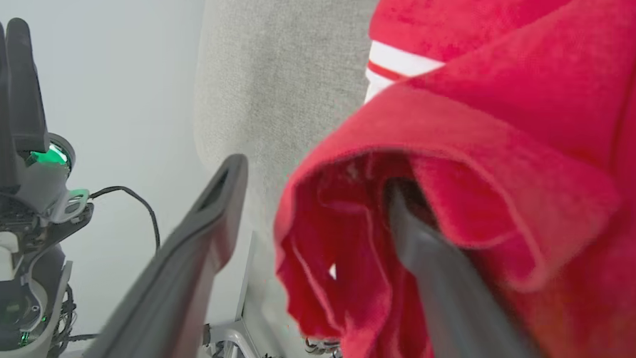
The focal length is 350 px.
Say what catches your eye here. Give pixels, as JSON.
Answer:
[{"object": "garment", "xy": [569, 69]}]

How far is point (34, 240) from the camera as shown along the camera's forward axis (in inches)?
7.46

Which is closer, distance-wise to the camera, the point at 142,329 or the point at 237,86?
the point at 142,329

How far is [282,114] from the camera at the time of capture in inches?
9.72

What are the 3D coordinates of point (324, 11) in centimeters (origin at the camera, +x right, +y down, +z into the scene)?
(0.4, -10.1, 20.1)

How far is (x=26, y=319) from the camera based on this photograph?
212mm

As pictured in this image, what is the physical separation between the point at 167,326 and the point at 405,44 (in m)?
0.12

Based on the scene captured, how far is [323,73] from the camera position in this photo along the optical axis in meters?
0.20

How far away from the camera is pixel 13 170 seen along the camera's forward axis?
17.8 centimetres

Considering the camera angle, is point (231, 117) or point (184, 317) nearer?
point (184, 317)

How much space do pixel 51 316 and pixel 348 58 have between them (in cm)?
24.4

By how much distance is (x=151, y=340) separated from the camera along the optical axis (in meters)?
0.06

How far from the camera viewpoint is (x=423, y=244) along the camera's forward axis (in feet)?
0.26

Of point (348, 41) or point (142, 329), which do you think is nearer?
point (142, 329)

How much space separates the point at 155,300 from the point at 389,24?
124 millimetres

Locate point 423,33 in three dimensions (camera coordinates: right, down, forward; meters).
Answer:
(0.039, -0.054, 0.126)

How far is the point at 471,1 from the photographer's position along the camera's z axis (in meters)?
0.12
